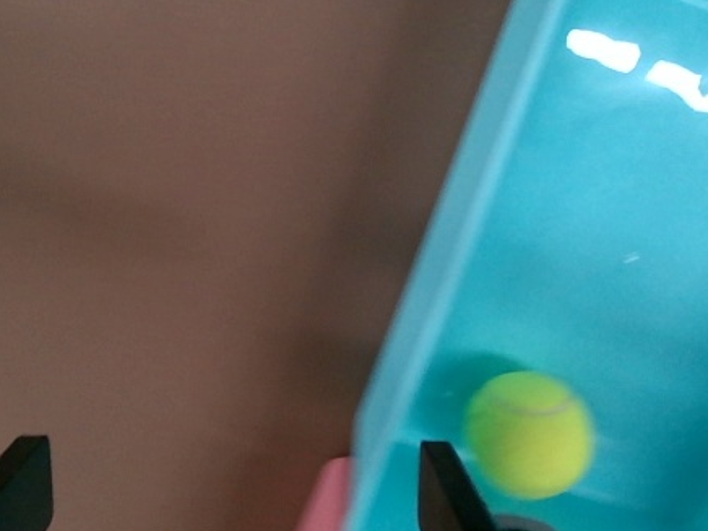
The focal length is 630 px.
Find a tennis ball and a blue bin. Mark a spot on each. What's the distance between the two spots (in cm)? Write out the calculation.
Tennis ball: at (528, 426), depth ~ 31.9 cm
Blue bin: at (611, 244), depth ~ 34.0 cm
Gap in the image plane ~ 10.7 cm
Depth gap = 34.0 - 31.9 = 2.1 cm
Total distance = sqrt(gap in the image plane**2 + depth gap**2) = sqrt(10.7**2 + 2.1**2) = 10.9 cm
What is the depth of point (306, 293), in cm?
35.4
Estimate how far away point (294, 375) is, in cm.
36.8
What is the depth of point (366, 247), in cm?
34.5
